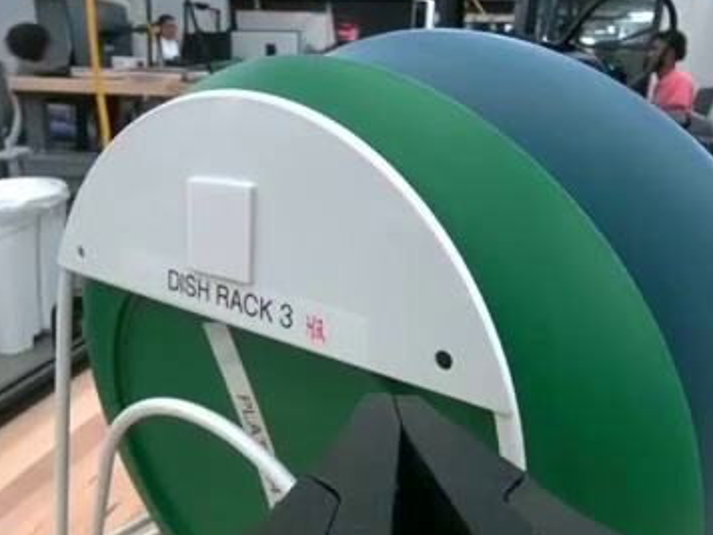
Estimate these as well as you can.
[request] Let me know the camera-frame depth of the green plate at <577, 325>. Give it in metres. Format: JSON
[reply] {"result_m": 0.134}
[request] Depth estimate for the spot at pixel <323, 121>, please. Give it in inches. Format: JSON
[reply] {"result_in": 6.0}
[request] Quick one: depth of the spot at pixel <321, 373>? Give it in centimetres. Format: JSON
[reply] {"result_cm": 17.2}
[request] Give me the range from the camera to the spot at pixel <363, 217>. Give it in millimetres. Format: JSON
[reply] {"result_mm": 147}
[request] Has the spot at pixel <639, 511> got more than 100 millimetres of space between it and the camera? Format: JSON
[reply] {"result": true}
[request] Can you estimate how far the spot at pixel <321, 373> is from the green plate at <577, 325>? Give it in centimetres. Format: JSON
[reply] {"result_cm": 6.9}
